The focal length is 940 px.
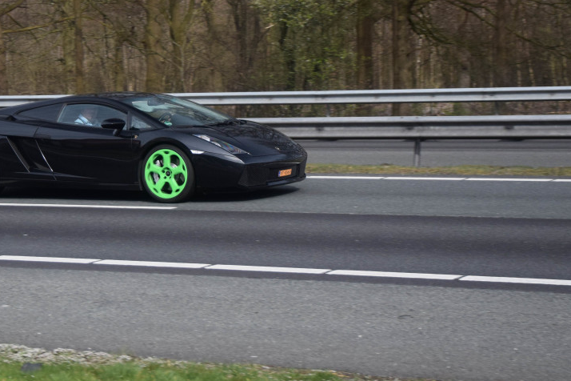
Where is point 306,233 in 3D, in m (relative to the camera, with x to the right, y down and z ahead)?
(0.20, 0.42, 9.29)

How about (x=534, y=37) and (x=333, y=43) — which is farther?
(x=534, y=37)

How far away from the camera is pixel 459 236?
29.8 feet

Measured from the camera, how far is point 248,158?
10827mm

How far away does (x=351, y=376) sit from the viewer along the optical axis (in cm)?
508

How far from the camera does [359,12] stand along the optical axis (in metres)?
26.6

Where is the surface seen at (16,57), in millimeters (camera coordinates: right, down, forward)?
(-11191, -5538, 38084)

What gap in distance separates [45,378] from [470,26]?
3094cm

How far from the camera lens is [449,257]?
8.18 metres

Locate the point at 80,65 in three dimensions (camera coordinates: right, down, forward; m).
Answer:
(-7.39, -4.51, 33.22)

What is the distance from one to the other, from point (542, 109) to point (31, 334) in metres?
15.8

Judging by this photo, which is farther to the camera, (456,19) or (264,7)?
(456,19)

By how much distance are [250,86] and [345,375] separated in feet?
59.6

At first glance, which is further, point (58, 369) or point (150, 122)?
point (150, 122)

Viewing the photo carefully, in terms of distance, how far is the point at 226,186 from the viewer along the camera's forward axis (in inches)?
430

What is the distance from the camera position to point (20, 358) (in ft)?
17.4

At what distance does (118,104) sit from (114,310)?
5.36m

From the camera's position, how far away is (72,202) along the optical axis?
11584 millimetres

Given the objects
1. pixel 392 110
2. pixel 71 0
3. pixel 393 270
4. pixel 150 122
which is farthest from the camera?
pixel 71 0

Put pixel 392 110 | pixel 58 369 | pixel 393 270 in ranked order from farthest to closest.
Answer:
pixel 392 110, pixel 393 270, pixel 58 369

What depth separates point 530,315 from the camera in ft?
20.9

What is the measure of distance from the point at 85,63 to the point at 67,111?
31.0 m

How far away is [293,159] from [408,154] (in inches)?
210
